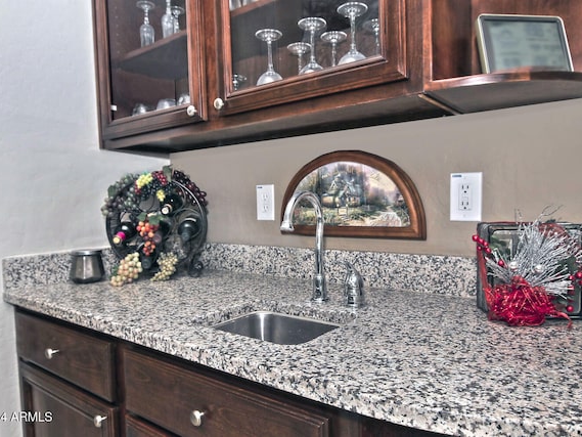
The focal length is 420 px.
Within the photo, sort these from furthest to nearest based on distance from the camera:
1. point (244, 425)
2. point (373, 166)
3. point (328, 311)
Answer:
point (373, 166) > point (328, 311) > point (244, 425)

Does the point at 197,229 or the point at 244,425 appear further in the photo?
the point at 197,229

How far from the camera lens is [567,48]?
859mm

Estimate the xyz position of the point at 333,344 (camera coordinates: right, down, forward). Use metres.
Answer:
(0.07, 0.22, 0.73)

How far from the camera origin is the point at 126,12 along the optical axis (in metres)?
1.46

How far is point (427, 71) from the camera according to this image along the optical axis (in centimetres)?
80

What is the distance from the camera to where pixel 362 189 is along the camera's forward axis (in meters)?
1.19

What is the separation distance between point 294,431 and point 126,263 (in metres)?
0.90

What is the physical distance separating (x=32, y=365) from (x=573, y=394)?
54.4 inches

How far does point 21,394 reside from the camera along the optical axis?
1.33 meters

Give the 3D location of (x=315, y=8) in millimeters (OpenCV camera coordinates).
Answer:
(60, -512, 1032)

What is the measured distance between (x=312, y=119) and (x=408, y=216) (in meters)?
0.36

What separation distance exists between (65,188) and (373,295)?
3.58 ft

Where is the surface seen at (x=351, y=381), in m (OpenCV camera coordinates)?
(0.08, 0.22, 0.58)

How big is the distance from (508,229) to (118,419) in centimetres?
95

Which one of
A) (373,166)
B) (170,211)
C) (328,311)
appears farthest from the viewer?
(170,211)

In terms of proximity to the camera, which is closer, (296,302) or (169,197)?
(296,302)

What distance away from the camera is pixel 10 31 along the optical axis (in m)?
1.34

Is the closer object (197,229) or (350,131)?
(350,131)

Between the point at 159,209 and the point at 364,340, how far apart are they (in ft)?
3.22

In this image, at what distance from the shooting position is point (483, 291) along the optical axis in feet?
2.89

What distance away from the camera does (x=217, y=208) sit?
160 cm

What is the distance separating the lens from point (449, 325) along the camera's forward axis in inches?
31.8
